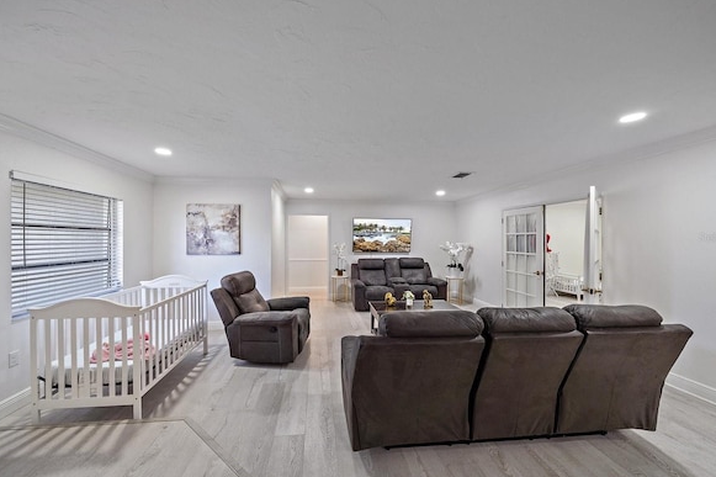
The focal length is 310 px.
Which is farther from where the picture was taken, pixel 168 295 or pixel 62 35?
pixel 168 295

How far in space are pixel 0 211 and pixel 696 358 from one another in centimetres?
604

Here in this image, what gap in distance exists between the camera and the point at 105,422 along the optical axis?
2.29 meters

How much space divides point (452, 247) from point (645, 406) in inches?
202

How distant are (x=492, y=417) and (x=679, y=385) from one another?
2.33 m

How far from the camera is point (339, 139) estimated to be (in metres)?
2.94

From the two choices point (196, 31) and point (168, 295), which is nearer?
point (196, 31)

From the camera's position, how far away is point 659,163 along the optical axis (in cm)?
312

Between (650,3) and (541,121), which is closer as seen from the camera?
(650,3)

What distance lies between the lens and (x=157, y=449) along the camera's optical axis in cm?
201

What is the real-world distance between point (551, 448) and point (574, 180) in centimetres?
335

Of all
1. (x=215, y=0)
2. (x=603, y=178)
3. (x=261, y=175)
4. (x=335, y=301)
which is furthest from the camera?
(x=335, y=301)

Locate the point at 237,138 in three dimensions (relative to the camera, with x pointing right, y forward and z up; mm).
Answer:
(-1140, 2876, 940)

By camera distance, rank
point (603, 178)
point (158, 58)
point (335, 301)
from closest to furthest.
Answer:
point (158, 58)
point (603, 178)
point (335, 301)

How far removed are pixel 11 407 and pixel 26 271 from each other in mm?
1088

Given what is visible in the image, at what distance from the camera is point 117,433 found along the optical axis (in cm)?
217

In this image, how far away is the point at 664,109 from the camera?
2.30 metres

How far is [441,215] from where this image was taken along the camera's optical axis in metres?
7.70

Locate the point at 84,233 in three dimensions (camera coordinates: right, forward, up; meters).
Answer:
(-2.99, 3.30, 0.06)

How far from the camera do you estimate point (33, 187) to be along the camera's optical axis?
2696mm

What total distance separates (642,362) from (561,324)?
0.65 m

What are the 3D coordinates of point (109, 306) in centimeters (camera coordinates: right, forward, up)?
(-191, 232, -52)

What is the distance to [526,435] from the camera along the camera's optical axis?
2.14 metres
